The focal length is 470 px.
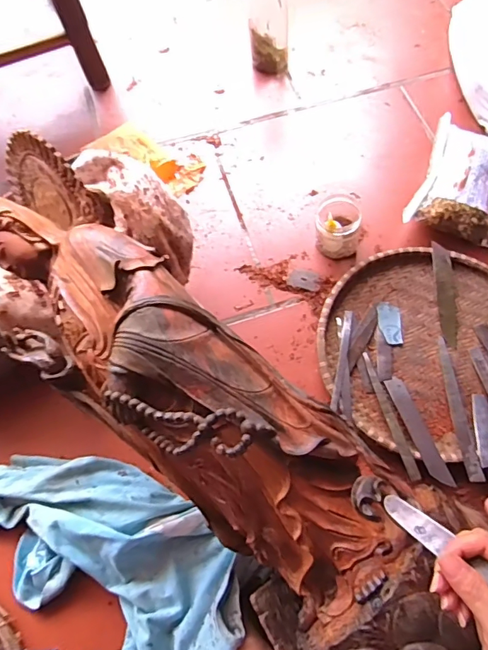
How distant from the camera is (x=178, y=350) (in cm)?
43.9

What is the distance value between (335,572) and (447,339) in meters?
0.41

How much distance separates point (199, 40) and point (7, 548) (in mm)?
1037

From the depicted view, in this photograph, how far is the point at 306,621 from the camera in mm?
444

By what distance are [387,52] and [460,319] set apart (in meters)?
0.64

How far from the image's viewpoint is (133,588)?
0.58m

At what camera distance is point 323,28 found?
1.04m

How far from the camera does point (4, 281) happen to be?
0.64 m

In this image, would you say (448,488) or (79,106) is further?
(79,106)

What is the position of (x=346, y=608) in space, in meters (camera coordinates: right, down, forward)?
(0.093, 0.256, 0.406)

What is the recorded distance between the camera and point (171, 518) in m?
0.59

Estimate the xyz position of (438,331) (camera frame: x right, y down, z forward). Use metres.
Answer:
(0.306, 0.012, 0.702)

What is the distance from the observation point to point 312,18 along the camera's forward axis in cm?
105.6

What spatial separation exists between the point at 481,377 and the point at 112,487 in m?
0.54

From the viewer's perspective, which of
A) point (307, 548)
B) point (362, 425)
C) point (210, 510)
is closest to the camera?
point (307, 548)

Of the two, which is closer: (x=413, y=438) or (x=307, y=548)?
(x=307, y=548)

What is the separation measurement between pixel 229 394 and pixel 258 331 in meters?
0.32

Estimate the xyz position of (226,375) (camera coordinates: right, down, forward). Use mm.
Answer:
(-14, 48, 438)

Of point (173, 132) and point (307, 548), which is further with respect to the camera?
point (173, 132)

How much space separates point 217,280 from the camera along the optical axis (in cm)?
79.0

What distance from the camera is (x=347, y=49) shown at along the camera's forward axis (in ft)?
3.31

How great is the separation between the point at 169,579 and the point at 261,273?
465mm

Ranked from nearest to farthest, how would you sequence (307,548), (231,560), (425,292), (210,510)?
(307,548)
(210,510)
(231,560)
(425,292)
